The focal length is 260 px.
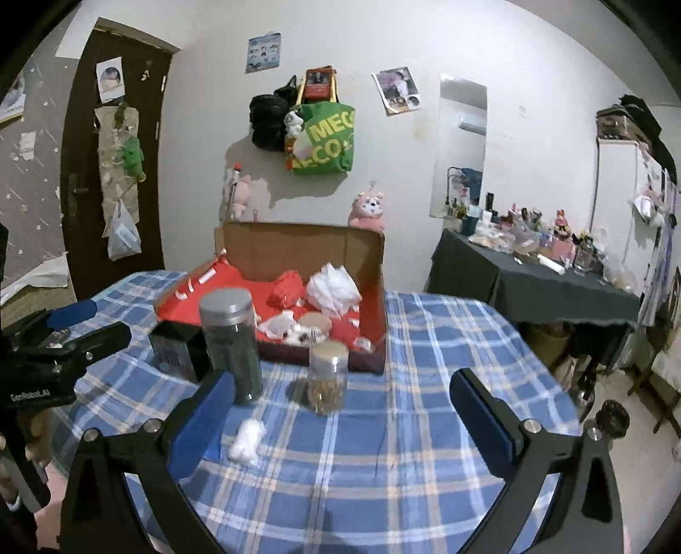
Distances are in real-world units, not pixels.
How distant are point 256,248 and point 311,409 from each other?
0.39 m

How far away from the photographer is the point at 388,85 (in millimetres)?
1038

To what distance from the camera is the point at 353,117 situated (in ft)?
3.55

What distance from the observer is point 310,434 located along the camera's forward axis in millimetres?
245

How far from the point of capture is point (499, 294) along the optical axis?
775 mm

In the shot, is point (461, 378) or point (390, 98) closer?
point (461, 378)

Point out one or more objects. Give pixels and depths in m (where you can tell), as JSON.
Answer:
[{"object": "black box", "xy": [177, 351], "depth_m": 0.268}, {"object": "grey lid", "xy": [226, 304], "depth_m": 0.229}, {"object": "small glass jar", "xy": [328, 374]}, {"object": "white pouf", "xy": [334, 286], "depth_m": 0.453}, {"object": "open cardboard box", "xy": [297, 243], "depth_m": 0.534}]

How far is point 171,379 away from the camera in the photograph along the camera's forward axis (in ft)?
0.92

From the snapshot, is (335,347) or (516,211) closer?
(335,347)

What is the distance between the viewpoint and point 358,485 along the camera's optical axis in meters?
0.19

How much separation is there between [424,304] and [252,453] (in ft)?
1.44

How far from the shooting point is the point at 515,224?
105.5cm

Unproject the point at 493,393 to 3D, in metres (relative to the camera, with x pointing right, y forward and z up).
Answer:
(0.212, 0.302, -0.136)

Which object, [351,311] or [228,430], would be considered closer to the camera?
[228,430]

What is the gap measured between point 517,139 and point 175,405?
182.3 centimetres

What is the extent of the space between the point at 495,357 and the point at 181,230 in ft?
5.85

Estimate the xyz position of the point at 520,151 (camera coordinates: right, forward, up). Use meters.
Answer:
(1.062, 1.099, 0.853)

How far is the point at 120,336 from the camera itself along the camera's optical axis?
122 mm
